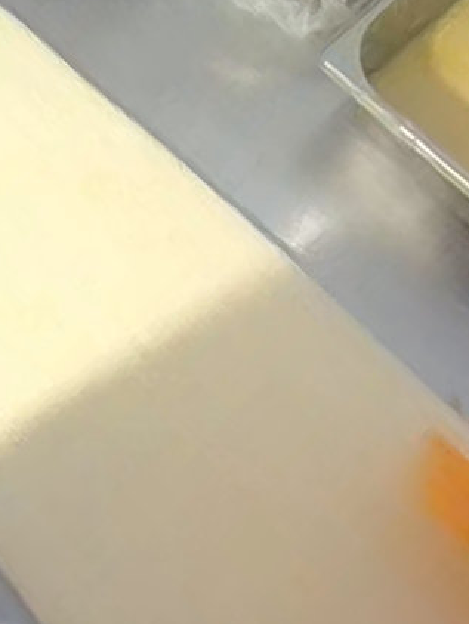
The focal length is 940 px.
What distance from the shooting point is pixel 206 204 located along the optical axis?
0.774m

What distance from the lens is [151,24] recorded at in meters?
0.880

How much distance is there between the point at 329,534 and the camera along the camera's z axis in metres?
0.742

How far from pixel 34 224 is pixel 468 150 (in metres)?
0.401

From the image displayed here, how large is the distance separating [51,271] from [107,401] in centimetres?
11.9

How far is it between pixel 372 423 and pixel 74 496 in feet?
0.781

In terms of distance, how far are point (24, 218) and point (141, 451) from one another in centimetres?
21.9

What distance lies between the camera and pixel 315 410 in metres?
0.759

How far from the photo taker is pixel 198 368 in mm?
764

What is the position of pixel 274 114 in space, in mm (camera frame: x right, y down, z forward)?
(37, -182, 855)

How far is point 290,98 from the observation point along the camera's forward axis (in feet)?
2.750

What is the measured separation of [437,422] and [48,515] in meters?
0.307

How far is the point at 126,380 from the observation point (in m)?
0.762

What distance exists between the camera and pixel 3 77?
802 mm

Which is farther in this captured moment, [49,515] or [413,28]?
[413,28]

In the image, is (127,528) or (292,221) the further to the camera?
(292,221)

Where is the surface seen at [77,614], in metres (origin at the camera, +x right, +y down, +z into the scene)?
(-0.120, 0.226, 0.733)

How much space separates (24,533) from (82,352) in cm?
14.5

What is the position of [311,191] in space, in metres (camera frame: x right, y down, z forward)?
(0.069, -0.110, 0.852)

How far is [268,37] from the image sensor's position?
830 millimetres
